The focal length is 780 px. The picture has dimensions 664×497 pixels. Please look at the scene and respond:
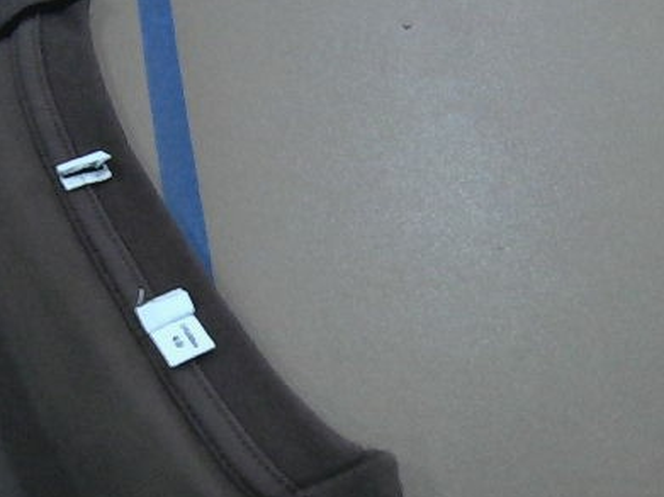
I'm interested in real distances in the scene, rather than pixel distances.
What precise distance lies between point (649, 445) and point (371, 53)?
5.17 inches

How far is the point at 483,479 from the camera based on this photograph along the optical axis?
176 millimetres

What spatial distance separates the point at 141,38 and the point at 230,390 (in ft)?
0.38

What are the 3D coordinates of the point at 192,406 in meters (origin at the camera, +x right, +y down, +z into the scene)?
(-0.033, 0.037, 0.182)

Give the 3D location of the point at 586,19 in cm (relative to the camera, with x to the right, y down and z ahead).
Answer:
(7.6, -6.8, 24.3)

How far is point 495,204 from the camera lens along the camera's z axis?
211mm

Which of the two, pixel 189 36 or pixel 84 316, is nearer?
pixel 84 316

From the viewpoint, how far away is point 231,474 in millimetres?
174

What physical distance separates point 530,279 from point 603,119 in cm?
5.6

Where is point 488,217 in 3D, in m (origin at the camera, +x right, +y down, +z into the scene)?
(0.041, -0.008, 0.209)

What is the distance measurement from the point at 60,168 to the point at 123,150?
18mm

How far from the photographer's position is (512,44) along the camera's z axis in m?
0.24

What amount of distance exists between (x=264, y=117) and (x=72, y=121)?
0.05 m

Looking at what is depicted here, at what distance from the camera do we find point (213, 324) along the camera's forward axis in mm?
191

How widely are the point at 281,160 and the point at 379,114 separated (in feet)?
0.10

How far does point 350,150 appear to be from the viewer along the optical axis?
21.9 cm

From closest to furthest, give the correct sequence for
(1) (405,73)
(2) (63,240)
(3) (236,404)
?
(3) (236,404) < (2) (63,240) < (1) (405,73)

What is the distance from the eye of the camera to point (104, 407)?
0.595 ft

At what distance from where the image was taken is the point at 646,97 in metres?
0.23

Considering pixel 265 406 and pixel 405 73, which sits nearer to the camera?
pixel 265 406

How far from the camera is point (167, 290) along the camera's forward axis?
19.5cm

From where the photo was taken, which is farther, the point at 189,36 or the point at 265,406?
the point at 189,36

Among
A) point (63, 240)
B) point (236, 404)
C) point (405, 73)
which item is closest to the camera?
point (236, 404)
